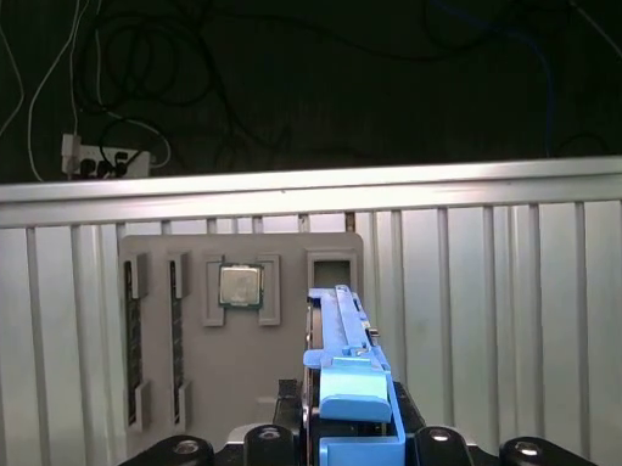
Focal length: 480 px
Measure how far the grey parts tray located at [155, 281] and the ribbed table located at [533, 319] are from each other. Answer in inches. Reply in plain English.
Close to 13.0 inches.
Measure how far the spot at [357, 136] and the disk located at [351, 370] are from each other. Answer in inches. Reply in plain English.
Close to 45.6 inches.
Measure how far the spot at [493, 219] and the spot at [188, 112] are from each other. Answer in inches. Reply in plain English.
Close to 39.6 inches.
